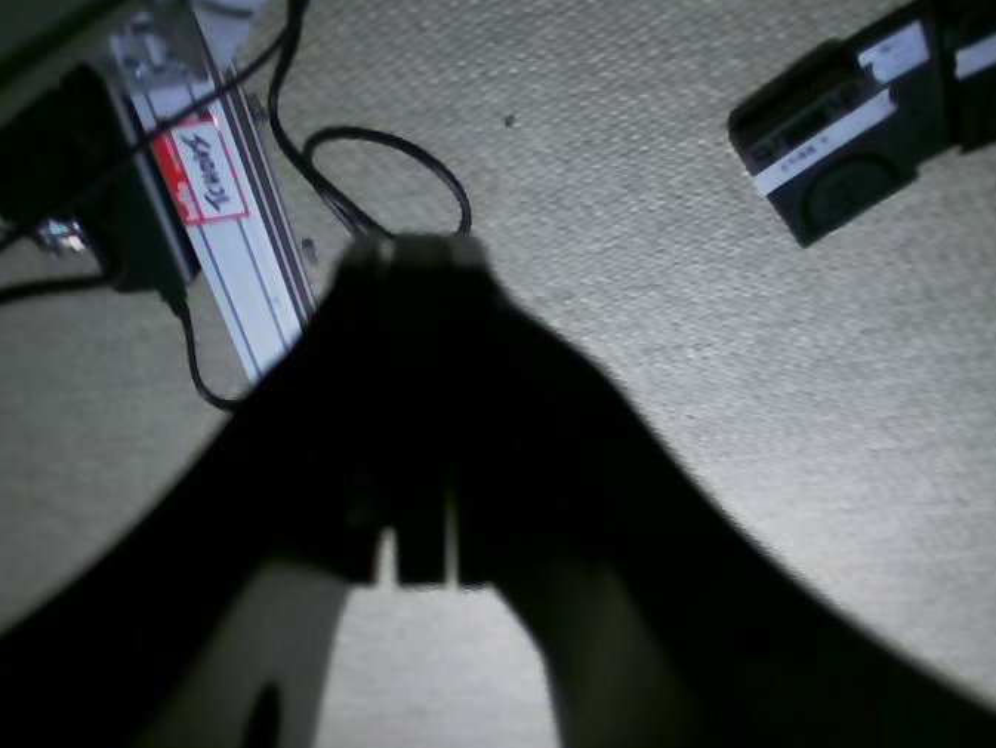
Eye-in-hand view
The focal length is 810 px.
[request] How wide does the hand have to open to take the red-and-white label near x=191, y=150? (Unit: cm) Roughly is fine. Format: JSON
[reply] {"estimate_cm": 5}
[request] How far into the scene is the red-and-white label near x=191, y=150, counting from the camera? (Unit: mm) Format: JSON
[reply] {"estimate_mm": 576}
